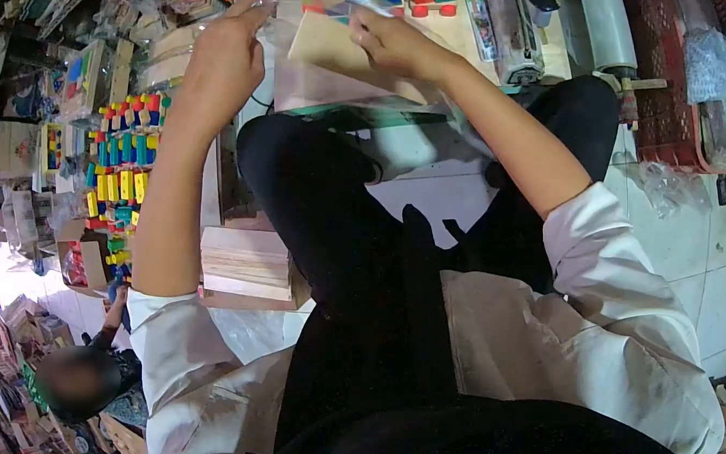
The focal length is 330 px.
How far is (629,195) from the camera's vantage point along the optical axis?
0.76m

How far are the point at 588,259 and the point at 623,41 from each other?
0.65 m

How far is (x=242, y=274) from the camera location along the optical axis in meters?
0.89

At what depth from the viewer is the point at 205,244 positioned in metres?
0.95

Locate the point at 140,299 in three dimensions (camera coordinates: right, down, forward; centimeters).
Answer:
(-22.0, 7.6, 27.1)

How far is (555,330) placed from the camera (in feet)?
0.63

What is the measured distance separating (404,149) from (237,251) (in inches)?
21.90

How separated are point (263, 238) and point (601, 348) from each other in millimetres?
849

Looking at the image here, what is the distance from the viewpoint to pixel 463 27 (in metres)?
0.53

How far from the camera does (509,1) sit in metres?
0.44

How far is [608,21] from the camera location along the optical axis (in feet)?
1.63

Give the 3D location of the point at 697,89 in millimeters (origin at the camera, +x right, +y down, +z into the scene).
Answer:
(706, -272, 382)

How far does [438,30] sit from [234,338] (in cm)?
100.2

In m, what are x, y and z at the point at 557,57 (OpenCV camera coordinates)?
(0.366, -0.316, 0.490)

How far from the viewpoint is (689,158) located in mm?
473

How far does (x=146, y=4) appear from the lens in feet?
1.73
